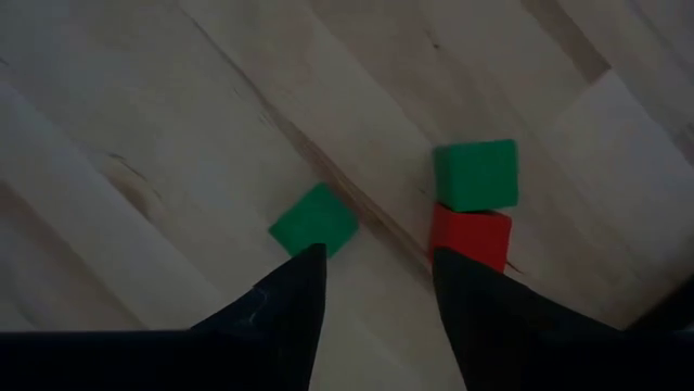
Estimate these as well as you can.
Query: Relative to my fingertips, how far to the side is the small green block near (316, 221) (millimetres)? Roughly is fine.
Result: Maybe 27 mm to the left.
Query: To aim straight at the green cube, how far up or down in the gripper's frame should the gripper travel (millimetres)? Roughly is fine.
Result: A correction of 10 mm up.
Query: How far to the left or right of where the gripper is pointing is the green cube (millimetres)? Roughly is fine.
Result: Looks like 45 mm to the right.
Query: Find the distance between the red block near (468, 238) and the camera. I need it in millimetres. Roughly is fine.
Result: That's 159 mm.
